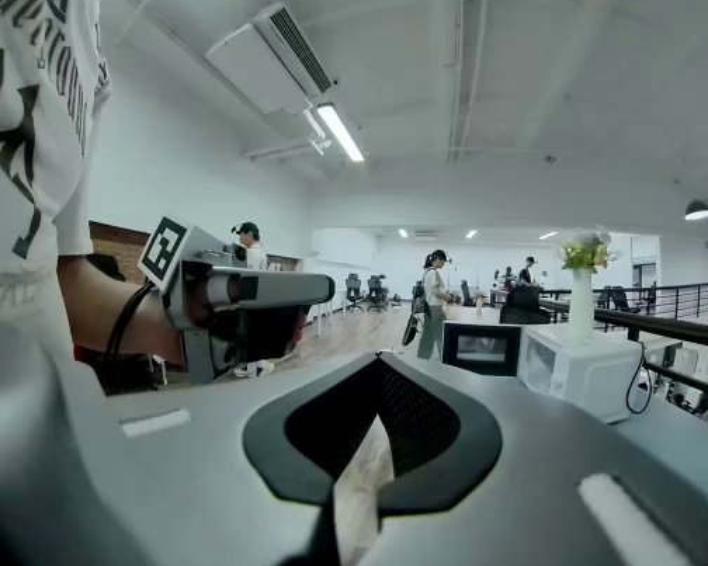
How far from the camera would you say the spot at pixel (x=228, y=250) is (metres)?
Judging by eye, the spot at pixel (x=228, y=250) is 0.21 m from the camera.
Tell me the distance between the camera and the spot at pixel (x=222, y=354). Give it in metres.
The spot at pixel (x=222, y=354) is at a depth of 0.18 m.
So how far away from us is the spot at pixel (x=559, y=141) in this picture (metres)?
The range from the camera to the spot at pixel (x=559, y=141) is 2.01 m.
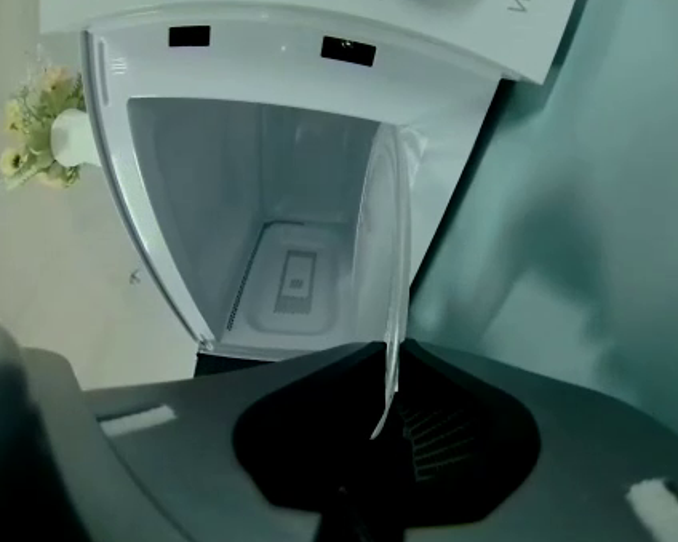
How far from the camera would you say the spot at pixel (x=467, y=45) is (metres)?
Judging by eye, the spot at pixel (x=467, y=45) is 0.06 m from the camera.
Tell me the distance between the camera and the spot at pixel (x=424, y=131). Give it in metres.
The spot at pixel (x=424, y=131) is at a depth of 0.11 m.
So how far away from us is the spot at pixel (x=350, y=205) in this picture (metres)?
The range from the camera to the spot at pixel (x=350, y=205) is 0.46 m.
